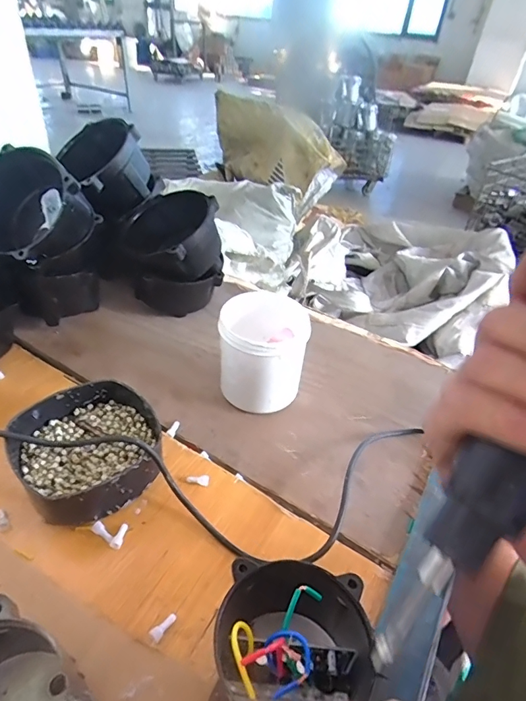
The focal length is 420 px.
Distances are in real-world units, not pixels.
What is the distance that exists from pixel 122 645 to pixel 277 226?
1.499m

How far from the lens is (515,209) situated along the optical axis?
2.155 metres

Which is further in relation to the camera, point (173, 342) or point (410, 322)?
point (410, 322)

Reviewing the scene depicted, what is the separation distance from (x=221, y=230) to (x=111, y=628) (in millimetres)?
692

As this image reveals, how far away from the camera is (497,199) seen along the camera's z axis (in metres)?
2.225

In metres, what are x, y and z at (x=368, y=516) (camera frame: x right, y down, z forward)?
(0.099, 0.156, 0.397)

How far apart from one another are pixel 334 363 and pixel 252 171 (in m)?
1.701

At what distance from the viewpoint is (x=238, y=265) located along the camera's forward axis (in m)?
0.854

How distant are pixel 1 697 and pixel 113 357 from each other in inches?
13.59

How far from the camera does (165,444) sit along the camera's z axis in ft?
1.430

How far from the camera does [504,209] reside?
2.208 m

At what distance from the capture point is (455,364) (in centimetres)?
134.5

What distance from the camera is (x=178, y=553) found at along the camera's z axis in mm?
350

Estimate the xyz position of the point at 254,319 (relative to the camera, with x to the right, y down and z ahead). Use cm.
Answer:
(-0.9, -3.2, 44.6)

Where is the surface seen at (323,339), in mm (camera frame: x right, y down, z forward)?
(87, -15, 602)

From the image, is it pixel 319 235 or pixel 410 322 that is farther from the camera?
pixel 319 235

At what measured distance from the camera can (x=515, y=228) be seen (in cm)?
207.8

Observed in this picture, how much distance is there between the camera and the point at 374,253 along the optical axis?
2.140 meters

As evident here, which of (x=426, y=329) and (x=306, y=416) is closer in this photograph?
(x=306, y=416)

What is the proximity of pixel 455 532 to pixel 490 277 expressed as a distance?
156.6 centimetres

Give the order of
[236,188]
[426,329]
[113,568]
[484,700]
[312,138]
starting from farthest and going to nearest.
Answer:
[312,138], [236,188], [426,329], [484,700], [113,568]

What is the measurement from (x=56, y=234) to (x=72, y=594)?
0.359m

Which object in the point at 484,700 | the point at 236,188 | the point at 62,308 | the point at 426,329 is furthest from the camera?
the point at 236,188
